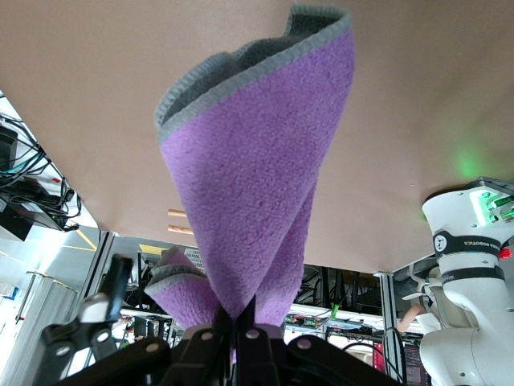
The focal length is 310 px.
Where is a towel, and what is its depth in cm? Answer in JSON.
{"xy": [246, 124], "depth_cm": 12.0}
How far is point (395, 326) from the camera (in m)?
1.298
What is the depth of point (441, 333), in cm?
67.0
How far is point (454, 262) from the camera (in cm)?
64.7
